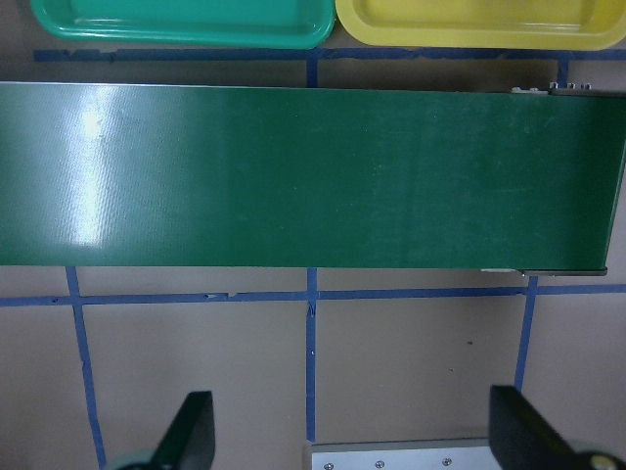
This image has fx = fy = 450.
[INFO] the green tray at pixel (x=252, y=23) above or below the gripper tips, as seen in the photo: above
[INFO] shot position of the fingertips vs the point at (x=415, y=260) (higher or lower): lower
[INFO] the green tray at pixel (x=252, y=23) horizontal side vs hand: left
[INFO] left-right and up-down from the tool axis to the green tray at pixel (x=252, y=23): 68 millimetres left / 222 millimetres up
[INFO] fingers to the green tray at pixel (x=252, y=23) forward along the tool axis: 262 millimetres
